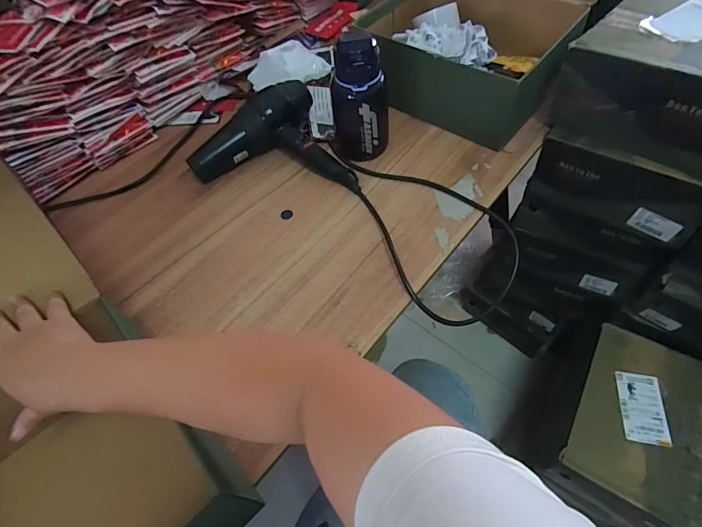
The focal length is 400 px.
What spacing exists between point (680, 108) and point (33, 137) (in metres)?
0.955

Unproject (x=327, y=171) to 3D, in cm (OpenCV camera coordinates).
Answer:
(-3.9, -15.3, 67.1)

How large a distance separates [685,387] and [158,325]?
94.9 centimetres

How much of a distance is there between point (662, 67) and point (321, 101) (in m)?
0.528

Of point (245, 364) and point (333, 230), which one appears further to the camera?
point (333, 230)

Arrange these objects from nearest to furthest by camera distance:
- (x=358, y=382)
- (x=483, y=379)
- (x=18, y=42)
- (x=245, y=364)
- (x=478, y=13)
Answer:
(x=358, y=382) < (x=245, y=364) < (x=18, y=42) < (x=478, y=13) < (x=483, y=379)

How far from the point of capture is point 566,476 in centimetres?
73.7

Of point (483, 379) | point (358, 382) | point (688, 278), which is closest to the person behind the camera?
point (358, 382)

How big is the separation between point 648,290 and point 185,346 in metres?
0.874

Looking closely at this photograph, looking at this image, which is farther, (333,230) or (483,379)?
(483,379)

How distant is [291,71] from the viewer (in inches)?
30.10

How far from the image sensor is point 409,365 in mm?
702

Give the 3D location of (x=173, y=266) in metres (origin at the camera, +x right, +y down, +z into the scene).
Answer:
(-0.268, 0.004, 0.606)

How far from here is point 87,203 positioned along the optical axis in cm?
71.0

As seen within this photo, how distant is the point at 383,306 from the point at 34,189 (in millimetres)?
607

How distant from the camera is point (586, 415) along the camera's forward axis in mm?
760

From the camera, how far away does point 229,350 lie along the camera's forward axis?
0.310 metres

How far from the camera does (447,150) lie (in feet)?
2.261

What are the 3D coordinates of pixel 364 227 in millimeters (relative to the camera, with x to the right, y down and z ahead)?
(20, -55, 613)

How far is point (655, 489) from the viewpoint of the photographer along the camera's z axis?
68.1 centimetres

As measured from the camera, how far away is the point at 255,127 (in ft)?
2.246

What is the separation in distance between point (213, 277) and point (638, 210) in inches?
26.87

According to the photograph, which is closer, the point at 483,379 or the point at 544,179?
the point at 544,179
